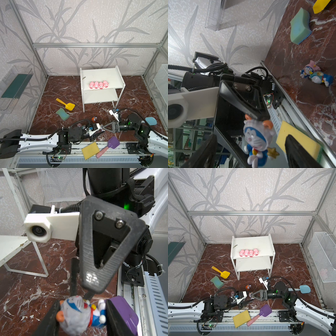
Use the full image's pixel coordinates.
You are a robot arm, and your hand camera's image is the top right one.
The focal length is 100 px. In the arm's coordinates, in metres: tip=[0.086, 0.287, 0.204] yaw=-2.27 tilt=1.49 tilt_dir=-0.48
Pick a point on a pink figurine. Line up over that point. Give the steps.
Pink figurine: at (308, 70)
Spot straight below the gripper: (255, 139)
Error right in the image ~ 0.021 m
Error up in the image ~ 0.178 m
Image right, in the arm's axes = (cos(yaw), sin(yaw)) = (cos(-2.27), sin(-2.27)) = (-0.644, -0.765)
Image up, in the arm's axes = (-sin(yaw), cos(yaw)) = (0.765, -0.644)
Move = error right * image right + error up * image up = 0.021 * (-0.644, -0.765) + 0.178 * (0.765, -0.644) = (0.123, -0.131) m
New position = tip + move = (0.086, 0.287) + (0.123, -0.131) = (0.209, 0.156) m
Distance to move = sqrt(0.123**2 + (-0.131)**2) = 0.180 m
Lined up already (within 0.02 m)? 0.180 >= 0.02, so no
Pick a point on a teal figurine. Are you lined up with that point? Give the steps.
Teal figurine: at (320, 77)
Spot straight below the gripper: (255, 139)
Error right in the image ~ 0.029 m
Error up in the image ~ 0.138 m
Image right, in the arm's axes = (cos(yaw), sin(yaw)) = (cos(-2.27), sin(-2.27)) = (-0.644, -0.765)
Image up, in the arm's axes = (-sin(yaw), cos(yaw)) = (0.765, -0.644)
Move = error right * image right + error up * image up = 0.029 * (-0.644, -0.765) + 0.138 * (0.765, -0.644) = (0.087, -0.111) m
New position = tip + move = (0.086, 0.287) + (0.087, -0.111) = (0.173, 0.176) m
Distance to move = sqrt(0.087**2 + (-0.111)**2) = 0.141 m
Lined up (within 0.02 m)? 0.141 >= 0.02, so no
